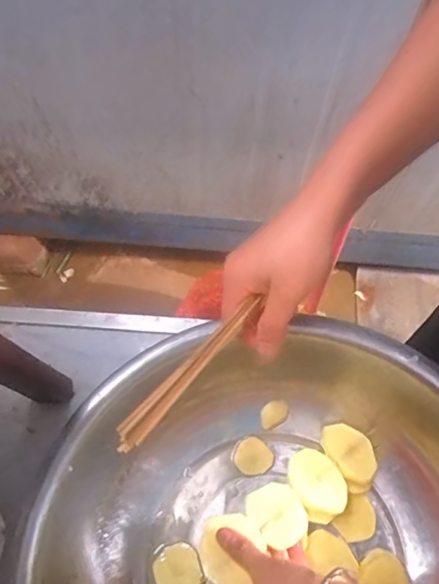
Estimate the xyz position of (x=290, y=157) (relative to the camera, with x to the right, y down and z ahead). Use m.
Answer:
(0.127, -0.240, 0.882)

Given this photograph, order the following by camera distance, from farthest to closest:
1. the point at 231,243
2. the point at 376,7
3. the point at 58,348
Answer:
the point at 231,243 → the point at 376,7 → the point at 58,348

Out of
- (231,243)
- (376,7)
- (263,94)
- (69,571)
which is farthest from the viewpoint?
(231,243)

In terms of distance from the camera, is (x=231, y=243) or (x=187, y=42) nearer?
(x=187, y=42)

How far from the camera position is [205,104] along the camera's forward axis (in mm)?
774

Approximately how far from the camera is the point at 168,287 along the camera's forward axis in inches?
48.94

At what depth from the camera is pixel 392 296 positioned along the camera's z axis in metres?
1.195

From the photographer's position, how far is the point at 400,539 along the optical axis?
1.430ft

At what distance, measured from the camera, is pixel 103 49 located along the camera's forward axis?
68.1cm

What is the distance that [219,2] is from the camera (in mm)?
630

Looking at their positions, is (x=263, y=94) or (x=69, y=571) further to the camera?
(x=263, y=94)

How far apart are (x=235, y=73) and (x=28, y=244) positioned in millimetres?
727

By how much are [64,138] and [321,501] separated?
2.326 feet

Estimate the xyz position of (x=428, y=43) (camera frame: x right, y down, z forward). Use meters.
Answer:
(0.134, -0.160, 0.322)

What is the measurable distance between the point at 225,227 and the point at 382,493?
2.413 ft

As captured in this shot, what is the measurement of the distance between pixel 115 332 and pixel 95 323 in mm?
27

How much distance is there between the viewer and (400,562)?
0.425 metres

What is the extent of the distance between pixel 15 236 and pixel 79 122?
0.499m

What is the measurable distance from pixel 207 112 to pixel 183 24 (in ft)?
0.507

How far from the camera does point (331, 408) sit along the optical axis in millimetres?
486

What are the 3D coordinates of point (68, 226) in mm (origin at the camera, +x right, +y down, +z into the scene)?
(-351, -152, 1137)

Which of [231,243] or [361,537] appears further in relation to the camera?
[231,243]

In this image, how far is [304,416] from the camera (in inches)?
19.11
